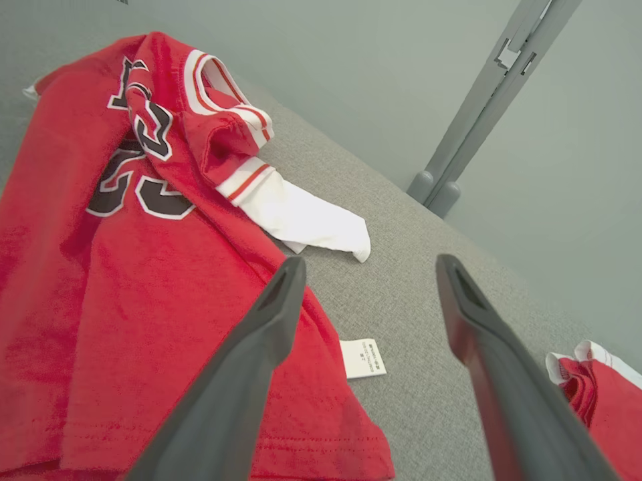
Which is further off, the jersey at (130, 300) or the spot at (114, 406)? The jersey at (130, 300).
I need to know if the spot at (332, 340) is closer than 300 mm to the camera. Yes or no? Yes.
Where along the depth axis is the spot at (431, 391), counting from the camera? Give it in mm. 211 mm.
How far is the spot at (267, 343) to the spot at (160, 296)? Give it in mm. 127 mm.
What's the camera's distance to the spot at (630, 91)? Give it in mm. 398 mm.
